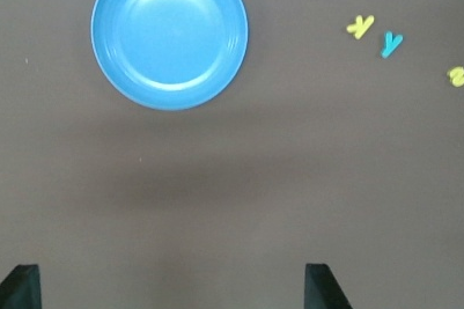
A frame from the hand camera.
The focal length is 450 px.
1. How far must I translate sideways so my jaws align with the blue plate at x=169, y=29?
(a) left by 3.3 cm
(b) right by 3.3 cm
(a)
2. Would the gripper still be short of the blue plate after advancing 60 cm in the direction it points?
(a) No
(b) Yes
(a)
3. In the wrist camera's image, what's the vertical gap between the blue plate and the gripper's pointing direction?
(a) up by 12.2 cm
(b) down by 12.2 cm
(a)
